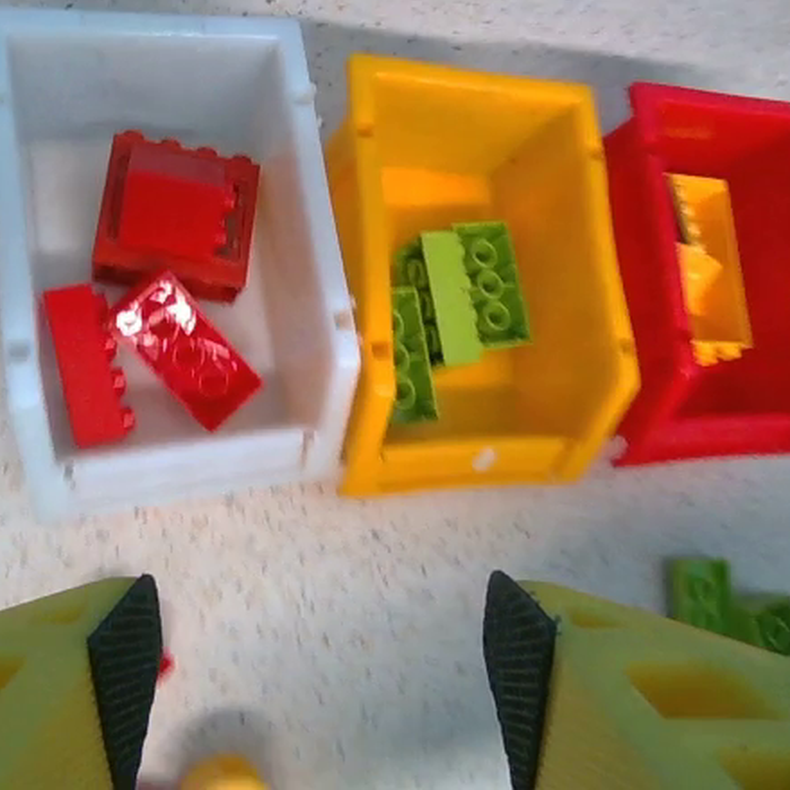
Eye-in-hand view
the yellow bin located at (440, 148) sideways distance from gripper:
56 millimetres right
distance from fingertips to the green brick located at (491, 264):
279 millimetres
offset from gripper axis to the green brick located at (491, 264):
81 millimetres right / 43 millimetres down
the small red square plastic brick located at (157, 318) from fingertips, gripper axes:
67 millimetres left / 39 millimetres down / 185 millimetres forward
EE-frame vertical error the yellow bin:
8 millimetres up
